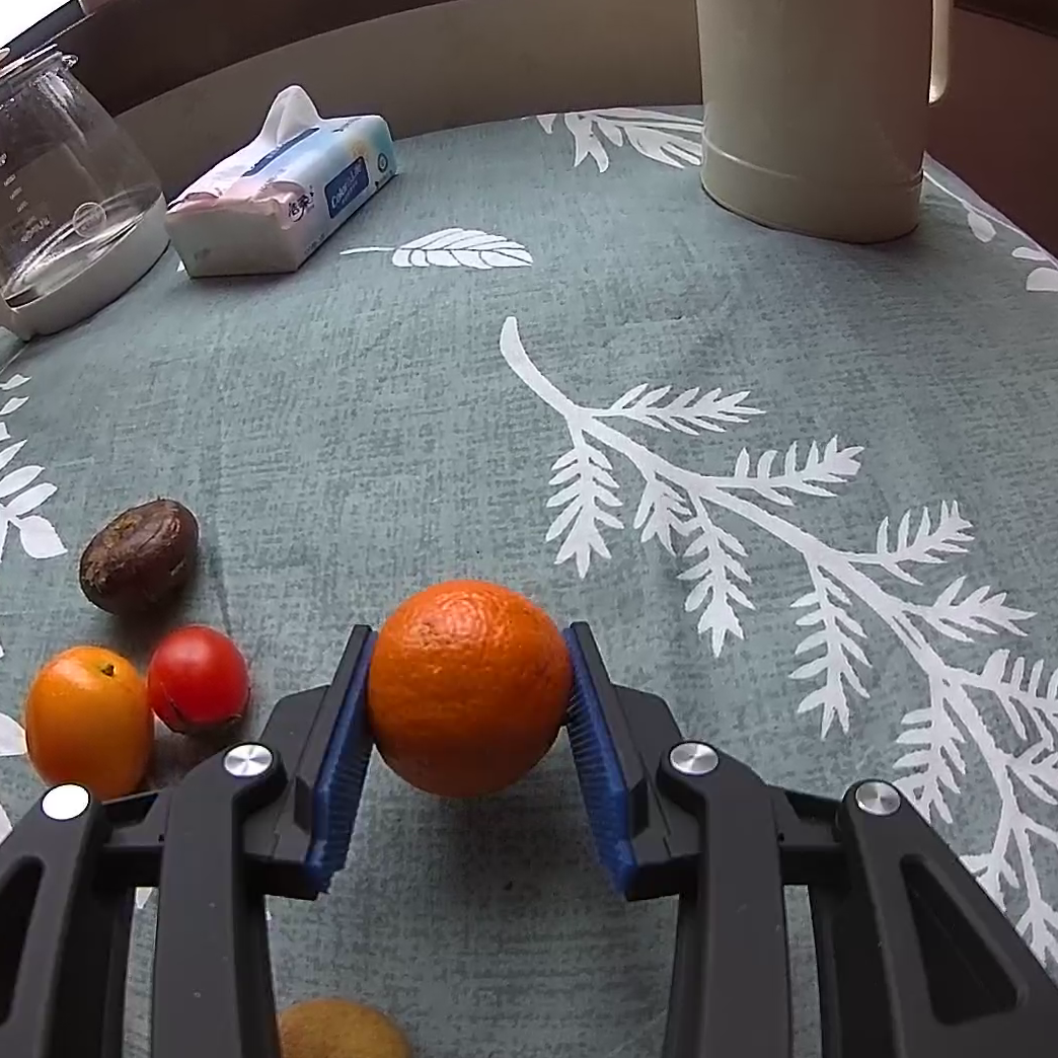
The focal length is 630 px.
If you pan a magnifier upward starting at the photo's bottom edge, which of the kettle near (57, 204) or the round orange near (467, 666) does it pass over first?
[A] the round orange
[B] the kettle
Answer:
A
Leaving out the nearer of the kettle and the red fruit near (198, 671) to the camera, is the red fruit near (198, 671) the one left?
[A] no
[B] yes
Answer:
A
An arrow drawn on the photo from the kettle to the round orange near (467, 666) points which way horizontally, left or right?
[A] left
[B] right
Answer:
B
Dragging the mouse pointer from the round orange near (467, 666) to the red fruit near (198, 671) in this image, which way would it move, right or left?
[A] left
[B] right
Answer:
A
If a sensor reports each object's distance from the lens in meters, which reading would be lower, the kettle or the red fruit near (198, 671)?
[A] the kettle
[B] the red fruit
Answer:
B
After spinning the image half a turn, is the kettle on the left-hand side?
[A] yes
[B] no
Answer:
B
